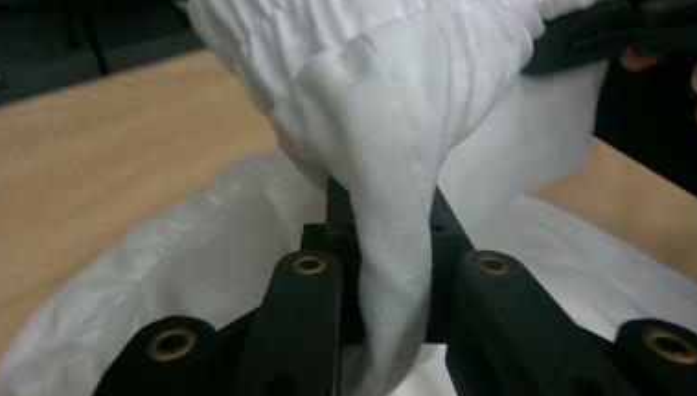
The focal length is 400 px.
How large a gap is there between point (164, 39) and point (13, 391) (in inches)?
62.70

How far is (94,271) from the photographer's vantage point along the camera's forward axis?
9.87 inches

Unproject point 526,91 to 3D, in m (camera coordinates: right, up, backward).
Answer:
(0.079, 0.047, -0.176)

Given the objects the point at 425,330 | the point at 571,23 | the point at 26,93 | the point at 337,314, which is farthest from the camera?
the point at 26,93

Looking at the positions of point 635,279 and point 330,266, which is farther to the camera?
point 635,279

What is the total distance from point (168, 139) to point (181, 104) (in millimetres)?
50

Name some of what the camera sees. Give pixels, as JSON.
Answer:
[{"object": "gathered band", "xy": [383, 24]}]

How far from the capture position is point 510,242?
328mm

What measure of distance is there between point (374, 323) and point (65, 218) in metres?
0.279

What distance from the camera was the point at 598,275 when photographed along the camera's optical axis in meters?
0.319

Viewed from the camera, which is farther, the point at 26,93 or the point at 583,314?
the point at 26,93

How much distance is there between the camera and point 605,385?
0.162 ft

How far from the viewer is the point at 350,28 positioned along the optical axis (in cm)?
9.7

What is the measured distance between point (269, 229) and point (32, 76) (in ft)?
4.742

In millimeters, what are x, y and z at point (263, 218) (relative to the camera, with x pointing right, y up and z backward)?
(-63, -15, -295)

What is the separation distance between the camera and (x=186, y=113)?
364 mm

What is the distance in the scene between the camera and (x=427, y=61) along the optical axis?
8.9 centimetres

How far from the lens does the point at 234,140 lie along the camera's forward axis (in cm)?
35.1
